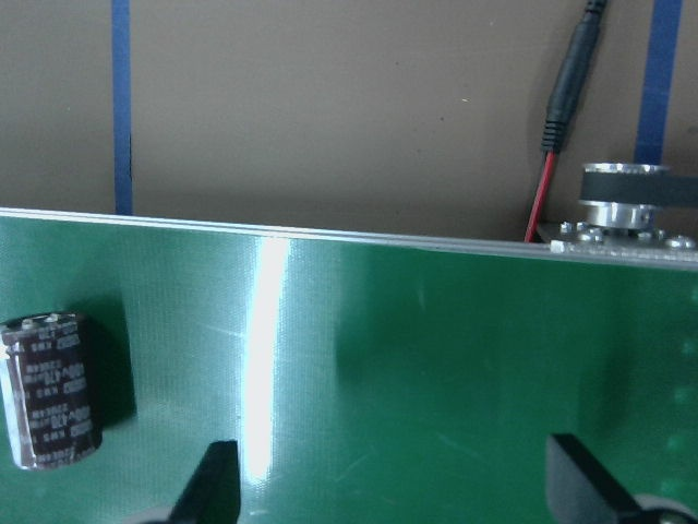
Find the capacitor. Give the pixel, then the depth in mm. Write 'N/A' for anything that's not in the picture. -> column 52, row 388, 184 mm
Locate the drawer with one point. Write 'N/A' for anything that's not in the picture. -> N/A
